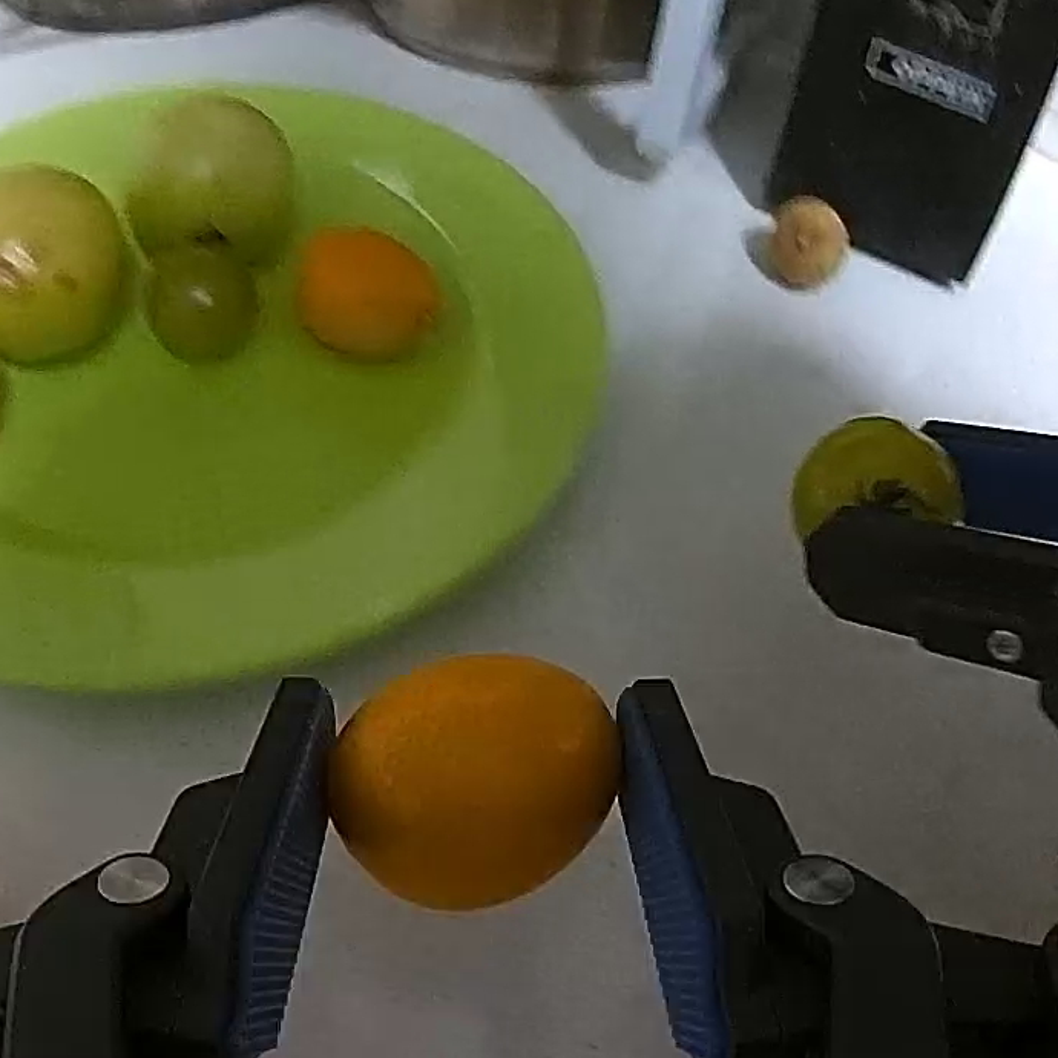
Query: If every pixel's y is replaced by the image height minus y, which side of the small tan fruit at x=805, y=241 does the orange at x=364, y=292 land on, right or left?
Result: Left.
Query: Which way does the green plate at x=241, y=560 travel if it's shoved outward, away from the photo's middle, left or right?
Result: Left.
Query: If a pointer moved straight across the picture from left to right, would it pass the small tan fruit at x=805, y=241 before the orange at x=364, y=292?
Result: No.
